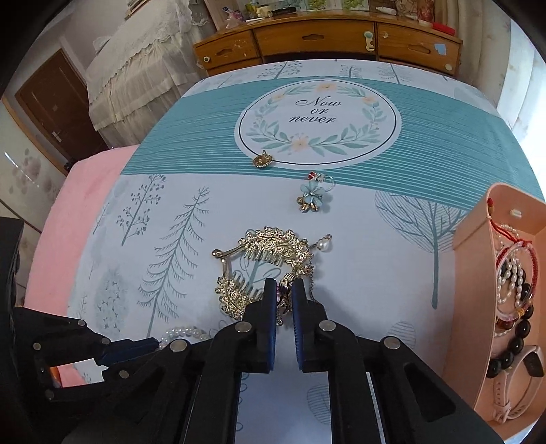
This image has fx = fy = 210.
Q1. Give me the range from the camera to the spot at (x=250, y=189). Use a full sentence.
A1. The spot at (x=250, y=189) is at a depth of 18.5cm.

Q2. So how far away from us is the spot at (x=369, y=111) in this picture? Use a full sentence.
A2. Looking through the camera, the spot at (x=369, y=111) is about 20.1cm away.

Q3. Find the depth of the spot at (x=381, y=222). Use a full sentence.
A3. The camera is separated from the spot at (x=381, y=222) by 14.3cm.

